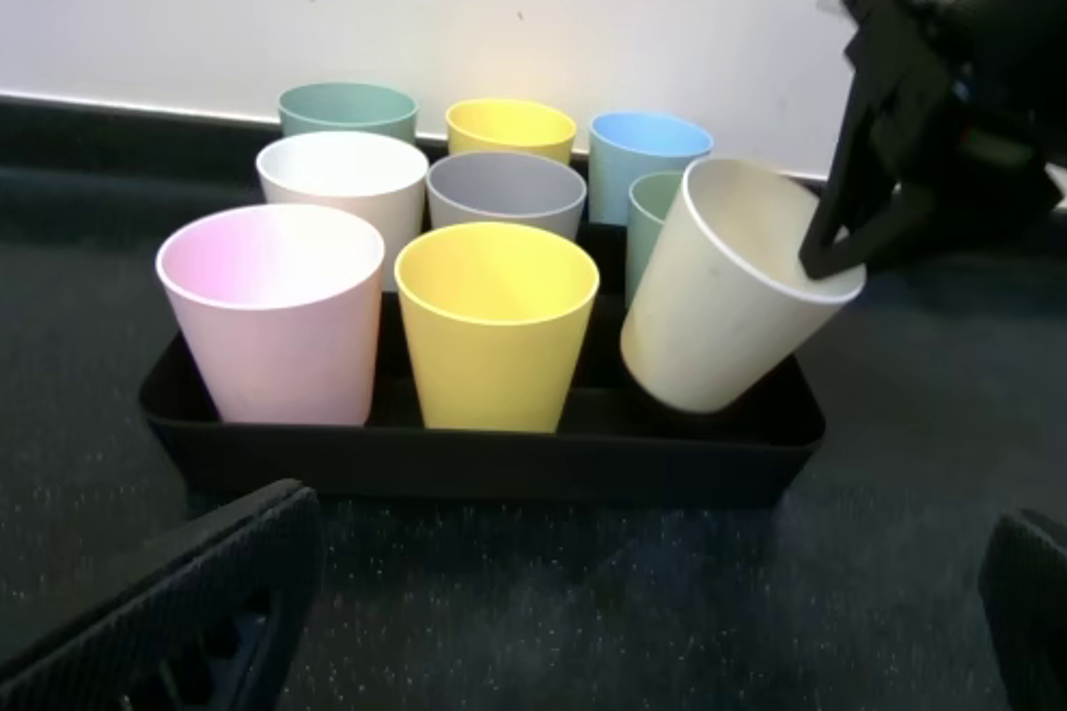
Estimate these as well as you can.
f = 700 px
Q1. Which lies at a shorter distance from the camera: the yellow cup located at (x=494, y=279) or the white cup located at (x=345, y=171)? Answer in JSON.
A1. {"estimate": "yellow cup"}

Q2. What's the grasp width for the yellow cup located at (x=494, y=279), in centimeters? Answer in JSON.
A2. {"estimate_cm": 6.6}

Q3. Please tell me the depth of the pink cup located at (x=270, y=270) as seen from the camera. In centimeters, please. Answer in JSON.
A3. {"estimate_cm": 28.6}

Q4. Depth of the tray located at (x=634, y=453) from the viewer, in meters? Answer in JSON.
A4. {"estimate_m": 0.276}

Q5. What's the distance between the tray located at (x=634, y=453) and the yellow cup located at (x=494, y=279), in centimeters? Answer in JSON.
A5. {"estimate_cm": 9.7}

